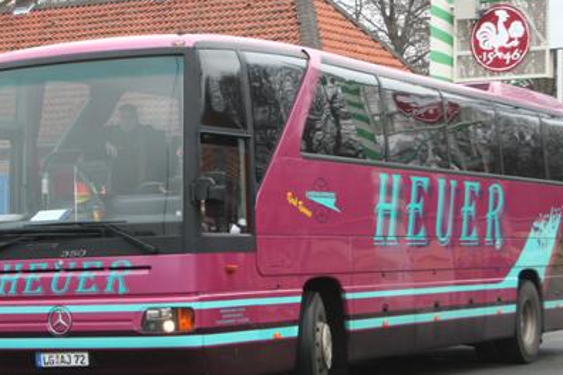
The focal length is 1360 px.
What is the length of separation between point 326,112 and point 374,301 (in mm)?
2111

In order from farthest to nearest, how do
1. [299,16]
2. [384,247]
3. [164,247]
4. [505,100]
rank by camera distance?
[299,16]
[505,100]
[384,247]
[164,247]

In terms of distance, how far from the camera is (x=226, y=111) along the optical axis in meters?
11.6

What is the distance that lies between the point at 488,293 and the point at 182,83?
688 cm

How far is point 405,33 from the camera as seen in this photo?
51832 millimetres

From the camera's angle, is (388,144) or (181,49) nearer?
(181,49)

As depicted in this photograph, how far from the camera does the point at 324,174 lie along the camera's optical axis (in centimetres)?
1292

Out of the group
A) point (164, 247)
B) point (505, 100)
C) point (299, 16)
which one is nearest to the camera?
point (164, 247)

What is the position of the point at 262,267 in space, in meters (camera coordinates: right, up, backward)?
(-0.17, -0.69, -11.78)

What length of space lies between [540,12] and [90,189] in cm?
1881

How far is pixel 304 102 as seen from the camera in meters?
12.7

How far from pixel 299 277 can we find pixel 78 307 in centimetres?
221

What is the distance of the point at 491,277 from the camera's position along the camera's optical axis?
55.8ft

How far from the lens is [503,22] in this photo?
27.9m

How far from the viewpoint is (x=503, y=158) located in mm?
17540

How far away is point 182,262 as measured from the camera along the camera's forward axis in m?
10.9

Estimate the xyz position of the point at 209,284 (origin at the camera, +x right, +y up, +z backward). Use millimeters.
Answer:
(-582, -790, -11052)

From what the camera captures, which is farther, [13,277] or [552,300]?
[552,300]

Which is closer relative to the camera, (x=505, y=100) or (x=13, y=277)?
(x=13, y=277)

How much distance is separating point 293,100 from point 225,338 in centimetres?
251

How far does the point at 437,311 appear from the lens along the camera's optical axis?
15.4 metres

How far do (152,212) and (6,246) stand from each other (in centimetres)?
140

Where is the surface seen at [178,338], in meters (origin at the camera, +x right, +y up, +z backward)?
(-0.82, -1.21, -10.87)
